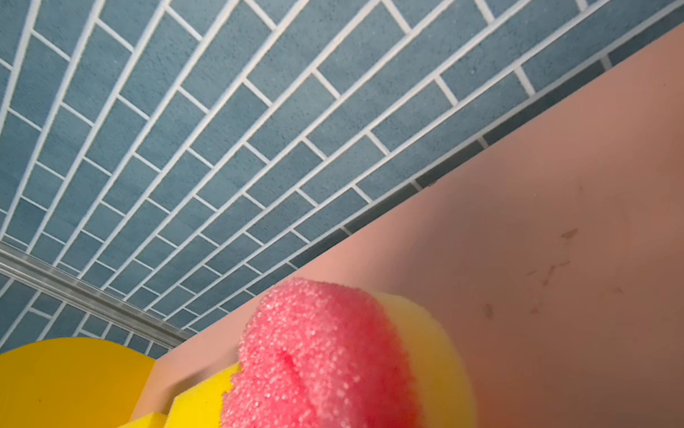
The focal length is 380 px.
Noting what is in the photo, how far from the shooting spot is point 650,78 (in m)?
0.151

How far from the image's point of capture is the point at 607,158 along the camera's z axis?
143 mm

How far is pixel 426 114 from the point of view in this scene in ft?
1.365

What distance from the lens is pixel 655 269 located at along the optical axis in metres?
0.107

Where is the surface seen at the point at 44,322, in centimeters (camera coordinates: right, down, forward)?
(-52.2, 18.3, 70.1)

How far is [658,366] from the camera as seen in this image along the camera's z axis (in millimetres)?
93

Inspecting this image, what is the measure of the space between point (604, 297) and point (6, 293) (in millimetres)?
874

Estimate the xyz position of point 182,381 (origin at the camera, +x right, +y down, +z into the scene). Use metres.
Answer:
(-0.137, 0.138, 0.330)

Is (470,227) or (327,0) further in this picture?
(327,0)

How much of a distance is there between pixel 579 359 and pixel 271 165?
424mm

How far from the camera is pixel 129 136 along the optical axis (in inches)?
19.56

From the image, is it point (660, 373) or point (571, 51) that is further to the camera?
point (571, 51)

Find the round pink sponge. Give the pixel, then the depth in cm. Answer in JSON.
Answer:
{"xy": [334, 387], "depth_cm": 8.2}

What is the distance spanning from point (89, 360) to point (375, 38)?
15.58 inches

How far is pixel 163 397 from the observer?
1.126 ft

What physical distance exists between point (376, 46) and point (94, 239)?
1.789 ft

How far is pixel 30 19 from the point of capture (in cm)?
41.7

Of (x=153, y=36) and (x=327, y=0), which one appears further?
(x=153, y=36)
